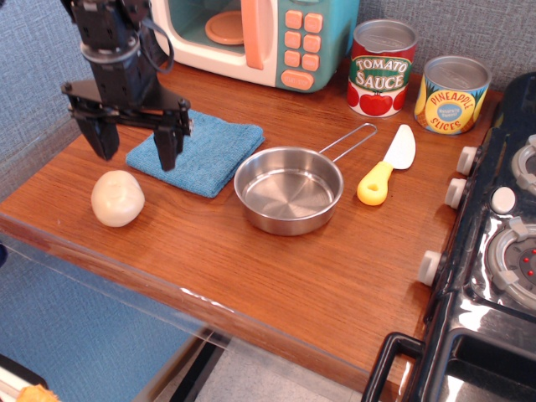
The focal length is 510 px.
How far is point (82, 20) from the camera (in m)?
0.33
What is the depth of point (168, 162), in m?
0.41
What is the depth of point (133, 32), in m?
0.35
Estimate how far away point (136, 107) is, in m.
0.38
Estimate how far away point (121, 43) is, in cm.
33.8
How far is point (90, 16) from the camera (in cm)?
32.4
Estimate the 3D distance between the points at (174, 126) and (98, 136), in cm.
6.9
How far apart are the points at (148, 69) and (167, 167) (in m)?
0.08
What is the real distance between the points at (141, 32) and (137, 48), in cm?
2.1
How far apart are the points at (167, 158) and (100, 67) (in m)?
0.09
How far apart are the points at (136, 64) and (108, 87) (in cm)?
2.7
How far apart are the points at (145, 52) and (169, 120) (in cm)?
5.2
